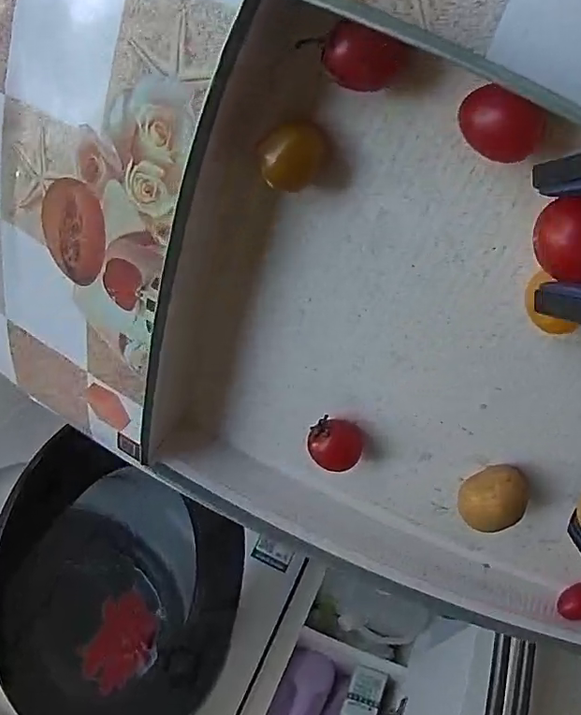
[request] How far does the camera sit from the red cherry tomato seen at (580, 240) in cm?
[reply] 10.0 cm.
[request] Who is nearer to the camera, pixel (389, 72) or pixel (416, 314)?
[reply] Pixel (389, 72).
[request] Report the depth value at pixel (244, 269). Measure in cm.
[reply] 21.3 cm.
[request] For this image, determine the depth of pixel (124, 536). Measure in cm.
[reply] 90.5 cm.
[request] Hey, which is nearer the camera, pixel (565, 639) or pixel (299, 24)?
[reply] Pixel (299, 24).
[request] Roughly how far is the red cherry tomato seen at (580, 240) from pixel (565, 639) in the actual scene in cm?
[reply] 23.0 cm.
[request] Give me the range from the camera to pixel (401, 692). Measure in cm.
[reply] 87.0 cm.
